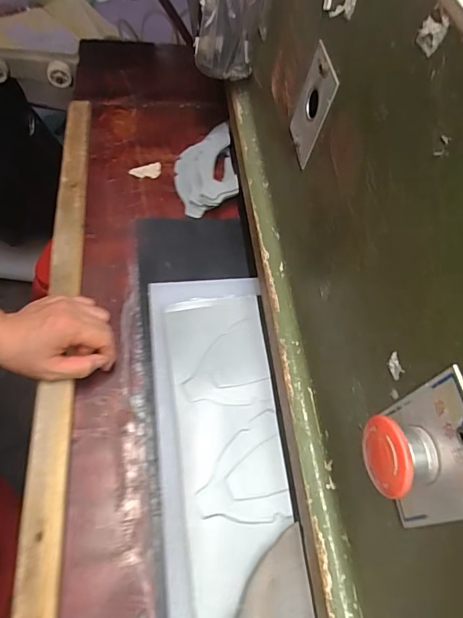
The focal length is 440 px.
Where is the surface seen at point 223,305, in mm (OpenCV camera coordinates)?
(-9, -5, 491)

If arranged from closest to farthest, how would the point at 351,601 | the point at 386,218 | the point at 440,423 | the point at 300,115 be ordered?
the point at 440,423
the point at 386,218
the point at 351,601
the point at 300,115

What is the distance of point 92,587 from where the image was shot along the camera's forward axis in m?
0.386

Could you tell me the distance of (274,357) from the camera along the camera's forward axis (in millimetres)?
419

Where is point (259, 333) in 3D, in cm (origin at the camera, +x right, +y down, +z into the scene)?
(2.9, 2.4, 48.0)

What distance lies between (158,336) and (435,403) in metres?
0.302

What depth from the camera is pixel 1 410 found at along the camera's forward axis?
118.6 cm

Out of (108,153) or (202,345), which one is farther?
(108,153)

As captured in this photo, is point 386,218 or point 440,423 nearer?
point 440,423

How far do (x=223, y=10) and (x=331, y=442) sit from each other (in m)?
0.491

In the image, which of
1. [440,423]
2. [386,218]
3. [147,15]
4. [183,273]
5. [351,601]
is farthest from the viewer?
[147,15]

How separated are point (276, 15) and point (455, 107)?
34.8 centimetres

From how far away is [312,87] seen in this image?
0.359 m

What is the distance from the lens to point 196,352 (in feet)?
1.517

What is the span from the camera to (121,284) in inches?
20.40

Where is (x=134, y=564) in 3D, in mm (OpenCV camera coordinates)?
(-82, 211, 397)

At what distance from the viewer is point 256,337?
480 mm

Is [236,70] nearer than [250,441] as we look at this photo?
No

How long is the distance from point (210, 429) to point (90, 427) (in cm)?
11.9

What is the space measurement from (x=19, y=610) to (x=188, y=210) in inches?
17.07

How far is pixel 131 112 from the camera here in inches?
26.18

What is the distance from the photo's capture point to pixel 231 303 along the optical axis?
49.4 centimetres

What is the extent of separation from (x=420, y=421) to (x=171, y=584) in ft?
0.819
